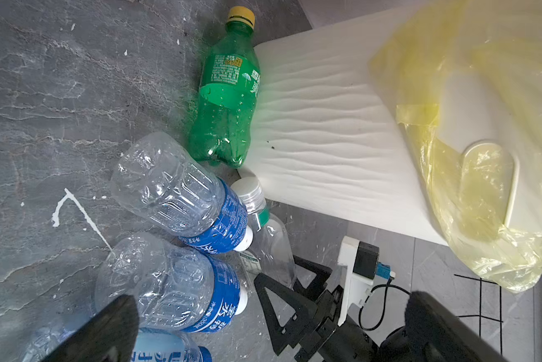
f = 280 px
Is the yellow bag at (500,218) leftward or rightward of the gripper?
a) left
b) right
b) right
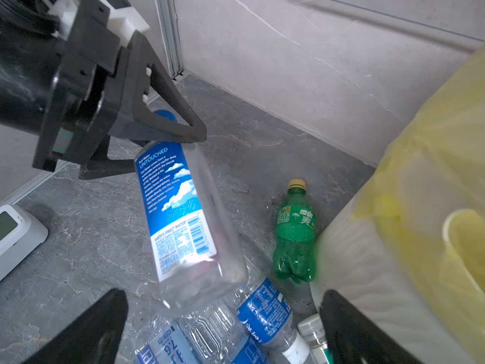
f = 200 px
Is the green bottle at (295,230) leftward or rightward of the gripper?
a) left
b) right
b) right
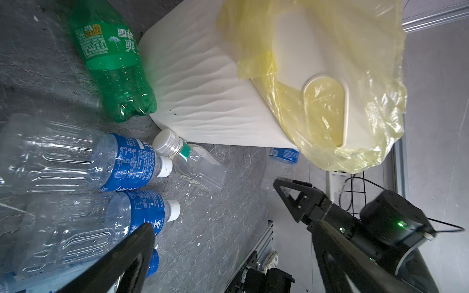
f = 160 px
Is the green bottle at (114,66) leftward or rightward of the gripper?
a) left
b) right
a) left
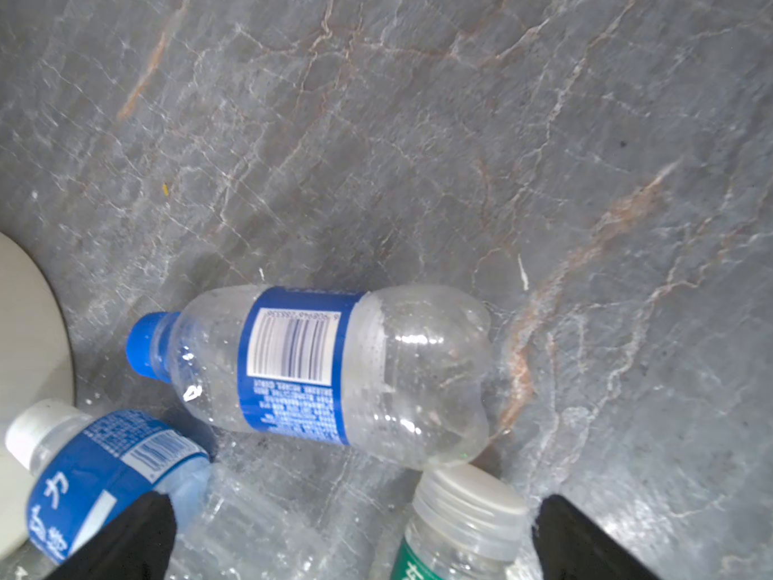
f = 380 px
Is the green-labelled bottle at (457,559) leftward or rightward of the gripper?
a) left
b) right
b) right
